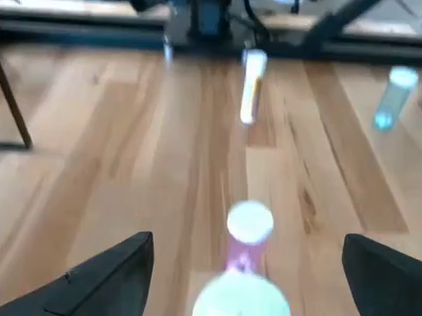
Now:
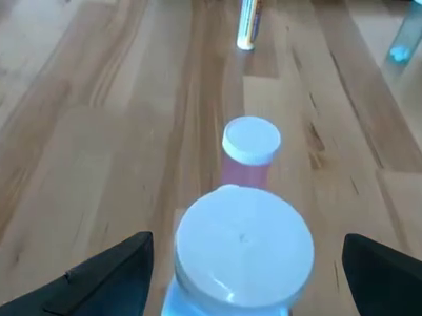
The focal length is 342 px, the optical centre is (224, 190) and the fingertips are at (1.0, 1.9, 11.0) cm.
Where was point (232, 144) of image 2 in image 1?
[235, 226]
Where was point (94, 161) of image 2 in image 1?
[122, 230]
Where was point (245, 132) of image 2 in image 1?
[245, 216]
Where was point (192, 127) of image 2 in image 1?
[203, 196]
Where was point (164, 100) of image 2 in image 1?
[179, 171]
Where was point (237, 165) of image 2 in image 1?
[239, 243]
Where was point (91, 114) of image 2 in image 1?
[118, 187]
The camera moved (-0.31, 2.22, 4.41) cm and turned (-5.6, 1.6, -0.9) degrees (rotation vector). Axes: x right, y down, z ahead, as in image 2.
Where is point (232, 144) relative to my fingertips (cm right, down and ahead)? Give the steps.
Same point in image 1: (235, 226)
Lens distortion: small
With the camera's turn undone = (235, 226) rotated by (5.6, -1.6, 0.9) degrees = (225, 193)
Shift in y = 193 - 144 = 49 px
Pixels from centre = 193 - 190 = 3 px
Depth = (focal length * move down - pixels from centre * move ahead) / shift = (342 * 2.22 - 3 * 4.41) / 49 = (759.24 - 13.23) / 49 = 746.01 / 49 = 15.2 cm
Right of the camera = (x - centre x) * depth / focal length = (232 - 224) * 15.2 / 342 = 0.4 cm
Down from the camera = (y - centre y) * depth / focal length = (144 - 190) * 15.2 / 342 = -2.0 cm
Offset = (right, down, depth) - fingertips = (0.4, -2.0, 15.2) - (1.0, 1.9, 11.0) = (-0.6, -3.9, 4.2) cm
Between the fingers? no
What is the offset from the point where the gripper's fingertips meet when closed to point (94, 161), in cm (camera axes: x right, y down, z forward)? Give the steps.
Same point in image 1: (122, 230)
Lens distortion: small
With the camera's turn undone = (122, 230) rotated by (5.6, -1.6, 0.9) degrees = (112, 195)
Shift in y = 195 - 161 = 34 px
Pixels from centre = 195 - 190 = 5 px
Depth = (focal length * move down - pixels from centre * move ahead) / shift = (342 * 2.22 - 5 * 4.41) / 34 = (759.24 - 22.05) / 34 = 737.19 / 34 = 21.7 cm
Right of the camera = (x - centre x) * depth / focal length = (94 - 224) * 21.7 / 342 = -8.2 cm
Down from the camera = (y - centre y) * depth / focal length = (161 - 190) * 21.7 / 342 = -1.8 cm
Offset = (right, down, depth) - fingertips = (-8.2, -1.8, 21.7) - (1.0, 1.9, 11.0) = (-9.2, -3.7, 10.7) cm
Between the fingers? no
